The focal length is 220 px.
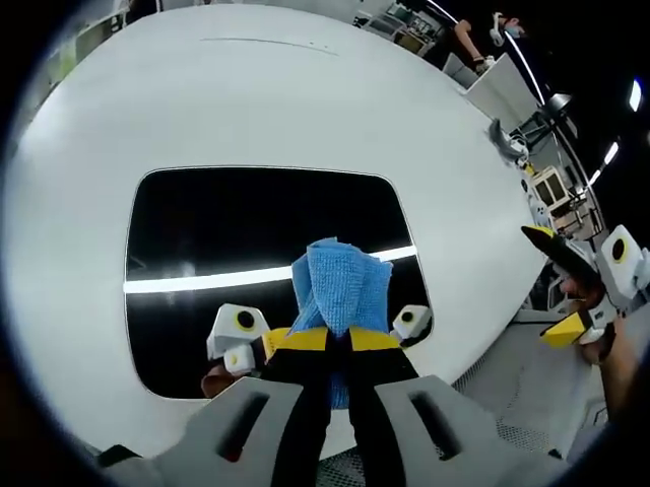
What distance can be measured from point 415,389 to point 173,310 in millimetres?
134

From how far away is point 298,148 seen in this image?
0.622ft

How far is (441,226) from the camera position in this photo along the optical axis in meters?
0.229

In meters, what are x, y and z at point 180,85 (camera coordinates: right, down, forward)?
(-0.196, -0.197, 0.167)

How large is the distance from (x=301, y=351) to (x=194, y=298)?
7.4 cm

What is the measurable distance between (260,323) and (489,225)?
358 millimetres

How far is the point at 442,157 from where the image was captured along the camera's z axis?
0.990 ft

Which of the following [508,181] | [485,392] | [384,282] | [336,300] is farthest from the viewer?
[508,181]

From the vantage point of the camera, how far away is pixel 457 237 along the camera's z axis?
0.774ft

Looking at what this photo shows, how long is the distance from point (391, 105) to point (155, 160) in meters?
0.352

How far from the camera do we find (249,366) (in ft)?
0.346

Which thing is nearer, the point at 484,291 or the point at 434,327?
the point at 434,327

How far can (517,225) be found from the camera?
37.6 cm

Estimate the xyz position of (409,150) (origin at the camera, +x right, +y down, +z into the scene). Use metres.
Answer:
(0.105, -0.122, 0.265)

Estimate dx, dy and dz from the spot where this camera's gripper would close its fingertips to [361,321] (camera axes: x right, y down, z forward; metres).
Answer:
(0.020, 0.000, 0.002)

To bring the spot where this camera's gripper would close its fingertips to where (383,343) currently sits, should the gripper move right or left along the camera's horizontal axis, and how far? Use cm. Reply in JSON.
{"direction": "right", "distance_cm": 2.7}

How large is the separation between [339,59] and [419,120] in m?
0.215

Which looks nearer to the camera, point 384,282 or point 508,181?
point 384,282

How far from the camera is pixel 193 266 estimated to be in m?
0.115

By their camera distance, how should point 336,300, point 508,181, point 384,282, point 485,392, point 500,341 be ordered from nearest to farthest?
point 336,300
point 384,282
point 485,392
point 500,341
point 508,181

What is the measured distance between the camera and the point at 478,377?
0.172 m

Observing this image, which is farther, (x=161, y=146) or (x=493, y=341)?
(x=493, y=341)

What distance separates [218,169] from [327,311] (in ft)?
0.434

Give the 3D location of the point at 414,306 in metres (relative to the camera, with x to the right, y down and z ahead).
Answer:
(0.070, 0.058, 0.171)

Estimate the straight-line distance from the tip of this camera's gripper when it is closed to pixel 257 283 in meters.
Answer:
0.051

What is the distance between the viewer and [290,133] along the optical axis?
0.635 feet

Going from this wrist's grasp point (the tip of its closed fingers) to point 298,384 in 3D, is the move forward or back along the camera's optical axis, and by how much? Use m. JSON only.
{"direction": "back", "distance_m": 0.057}
